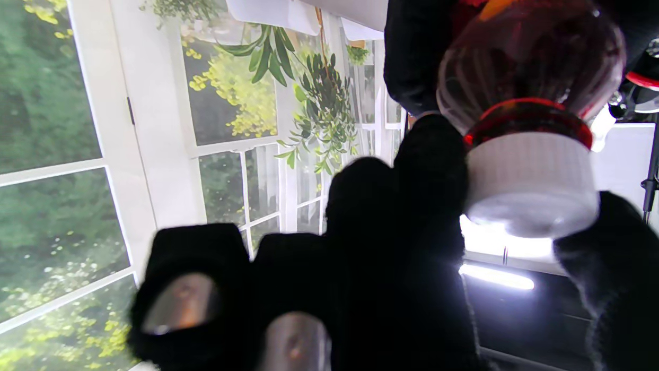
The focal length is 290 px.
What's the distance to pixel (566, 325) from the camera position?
2035 millimetres
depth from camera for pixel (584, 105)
101 millimetres
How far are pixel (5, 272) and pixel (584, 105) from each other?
547 millimetres
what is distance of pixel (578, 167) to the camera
86 millimetres
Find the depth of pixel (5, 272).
341 millimetres
